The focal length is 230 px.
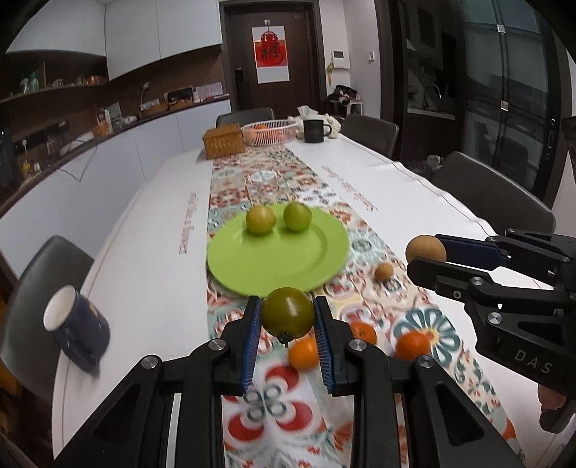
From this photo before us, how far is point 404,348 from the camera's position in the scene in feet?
0.59

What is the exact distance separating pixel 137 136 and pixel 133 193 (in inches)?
21.21

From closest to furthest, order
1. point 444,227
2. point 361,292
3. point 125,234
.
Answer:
1. point 361,292
2. point 444,227
3. point 125,234

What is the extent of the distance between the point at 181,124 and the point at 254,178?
58.29 inches

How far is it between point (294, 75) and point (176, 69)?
3.950 ft

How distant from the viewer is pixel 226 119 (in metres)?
1.25

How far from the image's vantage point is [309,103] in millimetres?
2211

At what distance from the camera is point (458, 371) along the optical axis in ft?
0.55

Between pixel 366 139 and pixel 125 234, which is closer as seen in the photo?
pixel 125 234

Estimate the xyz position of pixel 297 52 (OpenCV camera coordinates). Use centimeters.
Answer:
(10.1, -192.5, 183.5)

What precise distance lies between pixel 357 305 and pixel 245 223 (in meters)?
0.24

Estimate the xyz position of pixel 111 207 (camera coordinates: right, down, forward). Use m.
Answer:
(-1.106, -0.179, 1.106)

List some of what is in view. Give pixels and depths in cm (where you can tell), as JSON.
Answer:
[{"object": "black mug", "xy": [314, 131], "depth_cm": 86.5}, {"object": "dark blue mug", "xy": [77, 326]}, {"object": "dark green fruit", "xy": [288, 313], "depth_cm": 10.4}, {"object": "white basket", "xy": [269, 133], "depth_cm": 87.1}, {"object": "green plate", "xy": [278, 260], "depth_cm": 34.1}, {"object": "wicker box", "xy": [223, 141], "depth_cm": 82.1}]

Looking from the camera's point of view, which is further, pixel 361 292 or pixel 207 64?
pixel 207 64

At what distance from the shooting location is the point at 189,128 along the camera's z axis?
1.65m

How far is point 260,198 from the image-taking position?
1.697 ft

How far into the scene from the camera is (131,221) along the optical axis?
508mm

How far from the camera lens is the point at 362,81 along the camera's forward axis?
176.7cm
